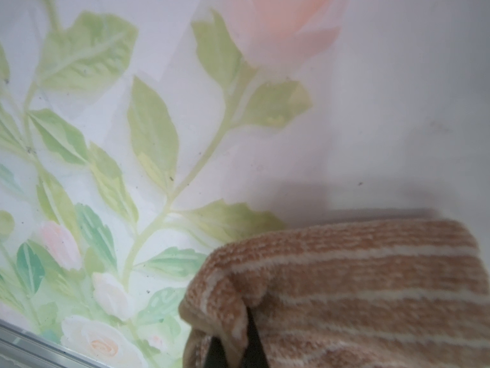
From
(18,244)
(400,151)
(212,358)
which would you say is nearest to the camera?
(212,358)

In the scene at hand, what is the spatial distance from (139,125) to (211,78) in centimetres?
4.2

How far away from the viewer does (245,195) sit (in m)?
0.11

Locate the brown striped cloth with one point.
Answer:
(348, 290)

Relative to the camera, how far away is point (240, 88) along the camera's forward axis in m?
0.09

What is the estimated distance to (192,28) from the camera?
0.08 metres

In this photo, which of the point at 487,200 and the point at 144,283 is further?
the point at 144,283

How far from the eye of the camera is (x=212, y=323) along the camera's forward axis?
75 millimetres

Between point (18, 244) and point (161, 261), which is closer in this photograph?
point (161, 261)

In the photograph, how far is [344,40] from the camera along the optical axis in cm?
7.7

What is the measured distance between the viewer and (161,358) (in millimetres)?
173

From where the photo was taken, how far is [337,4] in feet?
0.24

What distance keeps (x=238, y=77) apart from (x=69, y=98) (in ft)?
0.29

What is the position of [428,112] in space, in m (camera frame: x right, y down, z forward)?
(0.065, -0.024, 0.080)

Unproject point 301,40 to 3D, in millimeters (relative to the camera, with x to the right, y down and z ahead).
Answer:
(20, -48, 79)

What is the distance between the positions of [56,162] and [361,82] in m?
0.16

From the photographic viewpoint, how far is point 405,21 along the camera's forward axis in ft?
0.24

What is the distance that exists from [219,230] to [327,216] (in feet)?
0.18
